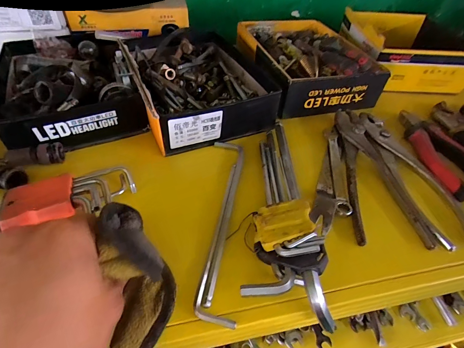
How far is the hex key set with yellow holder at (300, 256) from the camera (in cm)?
25.9
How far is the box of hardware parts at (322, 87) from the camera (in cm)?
43.2
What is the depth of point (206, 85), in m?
0.349
